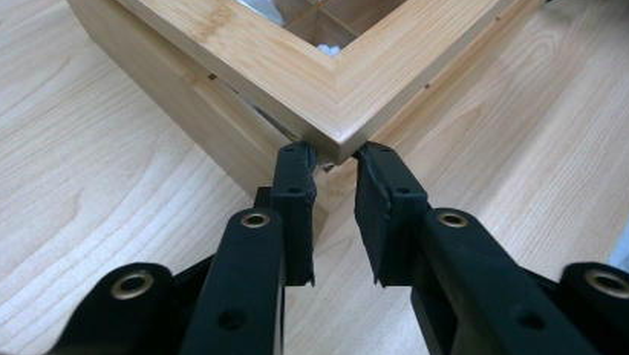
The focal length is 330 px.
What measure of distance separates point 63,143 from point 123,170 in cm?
4.4

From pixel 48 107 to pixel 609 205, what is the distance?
1.256 feet

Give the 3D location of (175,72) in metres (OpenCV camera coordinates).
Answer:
(-0.064, -0.048, 0.151)

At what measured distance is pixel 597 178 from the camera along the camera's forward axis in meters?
0.236

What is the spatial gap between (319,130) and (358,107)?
0.015m

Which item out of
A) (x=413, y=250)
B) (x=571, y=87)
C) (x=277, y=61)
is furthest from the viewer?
(x=571, y=87)

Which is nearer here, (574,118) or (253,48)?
(253,48)

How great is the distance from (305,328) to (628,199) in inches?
9.38

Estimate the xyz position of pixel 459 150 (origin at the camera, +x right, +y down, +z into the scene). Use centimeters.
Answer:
(10.2, -1.9, 23.4)

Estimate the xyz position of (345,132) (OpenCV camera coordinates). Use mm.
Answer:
(9, -14, 100)

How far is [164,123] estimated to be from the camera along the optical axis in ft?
0.718

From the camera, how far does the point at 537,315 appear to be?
51mm

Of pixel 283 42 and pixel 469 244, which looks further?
pixel 283 42

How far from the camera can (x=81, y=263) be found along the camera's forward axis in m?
0.178

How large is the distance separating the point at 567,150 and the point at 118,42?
0.309 metres

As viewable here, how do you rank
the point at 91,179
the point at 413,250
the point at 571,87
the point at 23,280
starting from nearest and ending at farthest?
the point at 413,250, the point at 23,280, the point at 91,179, the point at 571,87

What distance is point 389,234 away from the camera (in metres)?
0.082

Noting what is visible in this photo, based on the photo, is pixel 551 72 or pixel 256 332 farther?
pixel 551 72

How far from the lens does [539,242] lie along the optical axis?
8.29 inches

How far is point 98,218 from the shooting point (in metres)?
0.189

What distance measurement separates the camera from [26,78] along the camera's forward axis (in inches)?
8.74

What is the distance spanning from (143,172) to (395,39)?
0.165m

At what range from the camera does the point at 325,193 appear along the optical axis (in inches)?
4.57
